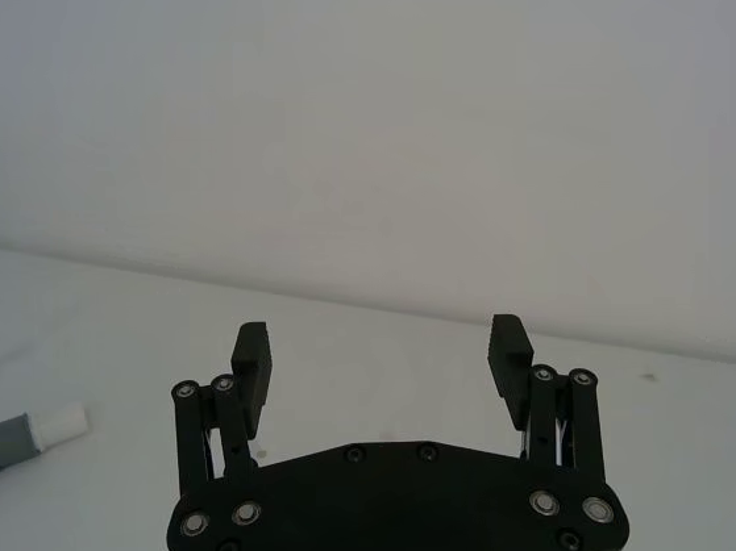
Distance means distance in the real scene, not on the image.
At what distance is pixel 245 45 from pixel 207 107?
0.058 metres

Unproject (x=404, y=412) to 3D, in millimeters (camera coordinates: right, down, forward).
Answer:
(23, 87, 329)

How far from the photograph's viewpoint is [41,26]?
0.382 metres

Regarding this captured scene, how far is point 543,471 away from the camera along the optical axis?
0.360 ft

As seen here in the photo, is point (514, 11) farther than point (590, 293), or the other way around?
point (590, 293)

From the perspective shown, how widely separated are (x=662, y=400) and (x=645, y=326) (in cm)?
7.1

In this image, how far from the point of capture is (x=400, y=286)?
42.9 cm

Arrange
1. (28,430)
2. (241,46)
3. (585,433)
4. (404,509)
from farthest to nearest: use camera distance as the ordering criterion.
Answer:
1. (241,46)
2. (28,430)
3. (585,433)
4. (404,509)

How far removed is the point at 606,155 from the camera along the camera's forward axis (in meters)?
0.342

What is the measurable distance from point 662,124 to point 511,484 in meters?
0.301

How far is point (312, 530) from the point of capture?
0.325 ft

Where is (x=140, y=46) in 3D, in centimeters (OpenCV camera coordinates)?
(-16.9, -17.0, 37.8)

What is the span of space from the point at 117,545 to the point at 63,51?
1.161ft

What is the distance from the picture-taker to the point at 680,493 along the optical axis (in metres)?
0.285

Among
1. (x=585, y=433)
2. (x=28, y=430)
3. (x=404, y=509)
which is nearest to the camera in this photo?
(x=404, y=509)

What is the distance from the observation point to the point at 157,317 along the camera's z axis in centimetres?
40.1

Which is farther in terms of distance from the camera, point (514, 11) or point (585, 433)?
point (514, 11)

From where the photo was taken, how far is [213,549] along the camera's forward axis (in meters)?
0.097

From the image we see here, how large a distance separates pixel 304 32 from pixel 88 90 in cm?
18.7

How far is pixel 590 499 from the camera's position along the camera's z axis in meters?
0.104

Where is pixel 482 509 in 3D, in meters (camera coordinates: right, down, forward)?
(0.023, 0.046, 0.102)

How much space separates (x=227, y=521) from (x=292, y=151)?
0.326m

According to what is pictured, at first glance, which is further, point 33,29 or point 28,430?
point 33,29
